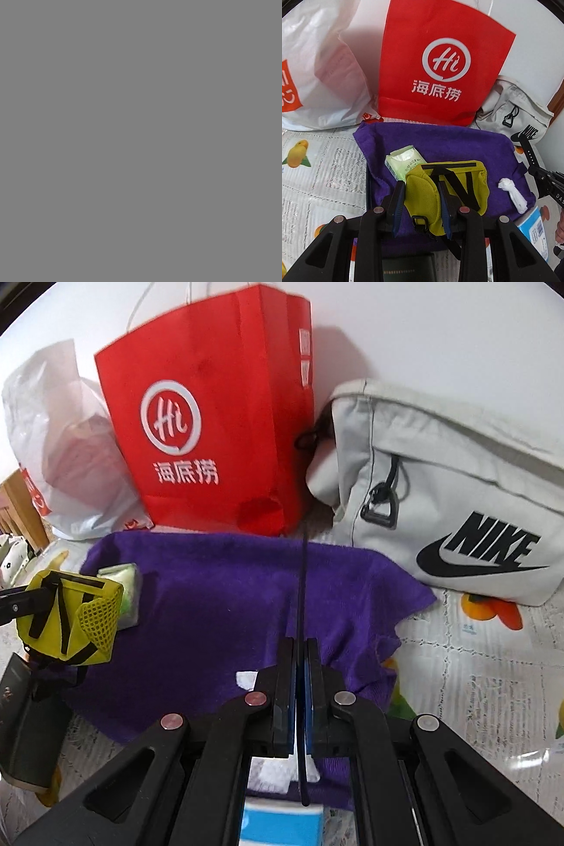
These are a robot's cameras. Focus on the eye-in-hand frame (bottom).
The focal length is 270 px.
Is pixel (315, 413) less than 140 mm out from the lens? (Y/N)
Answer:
N.
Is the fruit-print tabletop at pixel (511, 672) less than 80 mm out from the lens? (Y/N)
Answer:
N.
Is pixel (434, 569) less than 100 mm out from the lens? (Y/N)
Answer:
N.
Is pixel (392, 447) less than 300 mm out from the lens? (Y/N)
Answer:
Y.
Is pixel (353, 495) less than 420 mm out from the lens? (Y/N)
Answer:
Y.
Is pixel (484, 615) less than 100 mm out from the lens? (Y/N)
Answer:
N.
